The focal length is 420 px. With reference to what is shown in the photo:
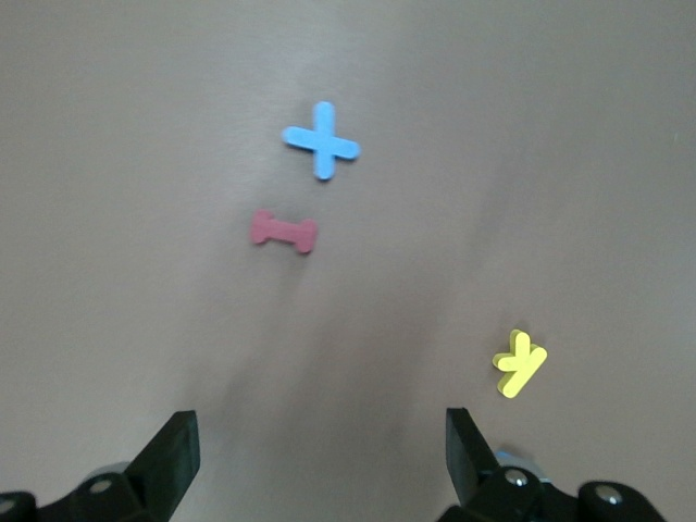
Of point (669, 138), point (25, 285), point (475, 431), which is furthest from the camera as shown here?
point (669, 138)

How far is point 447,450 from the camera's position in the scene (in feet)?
0.477

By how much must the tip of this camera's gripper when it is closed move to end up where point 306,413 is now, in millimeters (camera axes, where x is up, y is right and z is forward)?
(-22, -13, 64)

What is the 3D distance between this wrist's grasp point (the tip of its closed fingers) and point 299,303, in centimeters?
7.1

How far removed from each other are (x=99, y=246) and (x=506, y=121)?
220mm

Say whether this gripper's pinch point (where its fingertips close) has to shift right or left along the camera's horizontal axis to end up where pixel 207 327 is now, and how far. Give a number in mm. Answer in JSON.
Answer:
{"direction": "left", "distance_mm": 64}

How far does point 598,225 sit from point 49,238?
29.0 cm

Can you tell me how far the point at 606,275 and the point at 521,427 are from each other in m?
0.100

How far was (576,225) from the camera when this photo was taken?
9.18 inches

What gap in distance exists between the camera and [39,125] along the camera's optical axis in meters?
0.202

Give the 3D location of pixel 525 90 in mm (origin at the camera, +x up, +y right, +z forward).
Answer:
(92, 94, 224)

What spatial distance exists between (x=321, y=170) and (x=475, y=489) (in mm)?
153

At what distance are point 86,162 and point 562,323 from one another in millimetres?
266

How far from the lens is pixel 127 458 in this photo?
220 mm

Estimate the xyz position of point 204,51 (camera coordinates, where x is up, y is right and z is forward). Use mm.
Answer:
(105, -72, 207)

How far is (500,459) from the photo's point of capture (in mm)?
238

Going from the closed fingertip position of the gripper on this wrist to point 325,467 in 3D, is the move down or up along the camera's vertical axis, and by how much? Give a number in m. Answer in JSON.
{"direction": "down", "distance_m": 0.053}

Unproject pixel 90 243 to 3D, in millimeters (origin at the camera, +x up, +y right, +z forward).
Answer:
(10, -130, 209)

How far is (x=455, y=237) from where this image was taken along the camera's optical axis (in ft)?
0.745

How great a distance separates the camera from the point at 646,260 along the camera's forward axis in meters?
0.239

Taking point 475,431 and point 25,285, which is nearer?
point 475,431

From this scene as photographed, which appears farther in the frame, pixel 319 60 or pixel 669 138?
pixel 669 138

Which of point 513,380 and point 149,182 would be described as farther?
point 513,380

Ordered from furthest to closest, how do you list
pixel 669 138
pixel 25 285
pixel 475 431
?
1. pixel 669 138
2. pixel 25 285
3. pixel 475 431

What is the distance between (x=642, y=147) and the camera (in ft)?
0.764

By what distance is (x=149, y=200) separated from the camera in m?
0.210

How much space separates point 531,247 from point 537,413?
97mm
